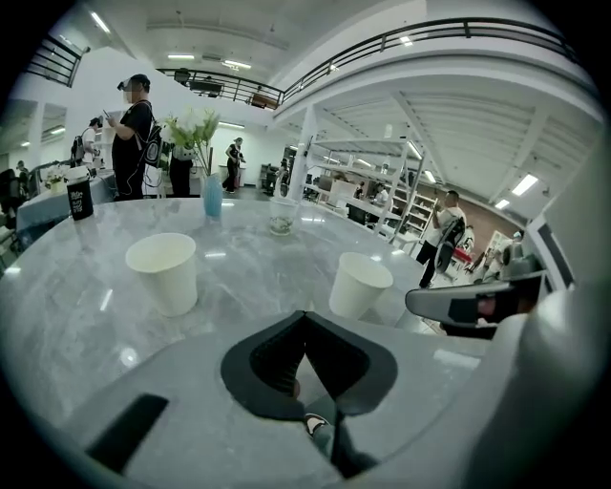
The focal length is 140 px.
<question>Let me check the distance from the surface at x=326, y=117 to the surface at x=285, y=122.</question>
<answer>Roughly 1.47 m.</answer>
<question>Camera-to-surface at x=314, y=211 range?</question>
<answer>That's 0.72 m.</answer>
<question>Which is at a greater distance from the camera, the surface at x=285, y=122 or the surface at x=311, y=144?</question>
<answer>The surface at x=285, y=122 is further.</answer>
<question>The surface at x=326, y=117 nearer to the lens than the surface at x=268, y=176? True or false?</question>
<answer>True</answer>
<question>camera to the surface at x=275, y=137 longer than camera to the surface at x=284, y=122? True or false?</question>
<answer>True</answer>
